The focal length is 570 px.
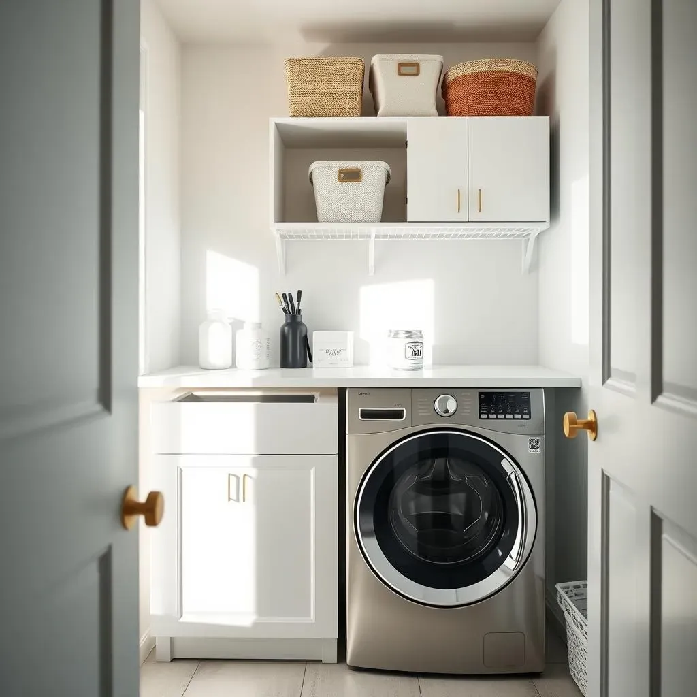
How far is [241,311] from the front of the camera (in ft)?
8.60

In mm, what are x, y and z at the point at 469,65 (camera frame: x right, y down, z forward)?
(489, -1140, 2287)

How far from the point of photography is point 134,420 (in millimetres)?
803

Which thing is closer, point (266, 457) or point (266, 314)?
point (266, 457)

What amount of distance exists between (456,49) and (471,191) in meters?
0.77

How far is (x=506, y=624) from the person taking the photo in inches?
76.5

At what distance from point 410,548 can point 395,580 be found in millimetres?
117

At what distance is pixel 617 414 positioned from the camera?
1.01 m

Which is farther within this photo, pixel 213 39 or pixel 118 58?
pixel 213 39

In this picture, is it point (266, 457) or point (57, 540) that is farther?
point (266, 457)

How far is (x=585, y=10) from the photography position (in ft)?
6.66

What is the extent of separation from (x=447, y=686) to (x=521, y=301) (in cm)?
159

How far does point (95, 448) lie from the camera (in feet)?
2.23

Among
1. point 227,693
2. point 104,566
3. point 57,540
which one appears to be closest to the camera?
point 57,540

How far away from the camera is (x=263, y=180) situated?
260cm

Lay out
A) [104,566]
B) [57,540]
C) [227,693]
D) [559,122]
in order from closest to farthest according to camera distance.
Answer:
[57,540]
[104,566]
[227,693]
[559,122]

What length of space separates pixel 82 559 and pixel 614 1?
1227 millimetres

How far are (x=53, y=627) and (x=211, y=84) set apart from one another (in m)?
2.52

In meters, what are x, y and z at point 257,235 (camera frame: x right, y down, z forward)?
(-0.42, -0.52, 2.61)

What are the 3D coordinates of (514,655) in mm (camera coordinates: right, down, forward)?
(570, 1051, 1948)

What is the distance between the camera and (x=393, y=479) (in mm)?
1940

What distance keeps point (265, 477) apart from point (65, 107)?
59.5 inches

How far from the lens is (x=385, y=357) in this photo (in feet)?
8.54
